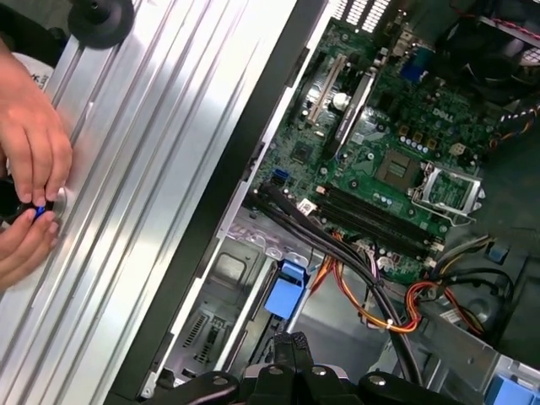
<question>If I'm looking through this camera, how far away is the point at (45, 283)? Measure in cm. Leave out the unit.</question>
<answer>40.5</answer>
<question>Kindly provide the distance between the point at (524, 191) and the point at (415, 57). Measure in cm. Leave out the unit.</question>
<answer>18.1</answer>
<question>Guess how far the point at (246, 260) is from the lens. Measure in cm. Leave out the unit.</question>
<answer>40.4</answer>
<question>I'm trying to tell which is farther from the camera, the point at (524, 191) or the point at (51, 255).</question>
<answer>point at (51, 255)</answer>
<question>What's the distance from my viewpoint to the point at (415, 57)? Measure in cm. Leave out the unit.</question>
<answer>37.1</answer>
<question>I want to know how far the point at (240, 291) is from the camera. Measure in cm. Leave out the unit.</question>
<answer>40.2</answer>
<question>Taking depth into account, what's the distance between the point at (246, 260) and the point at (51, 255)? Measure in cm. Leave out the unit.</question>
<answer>24.1</answer>
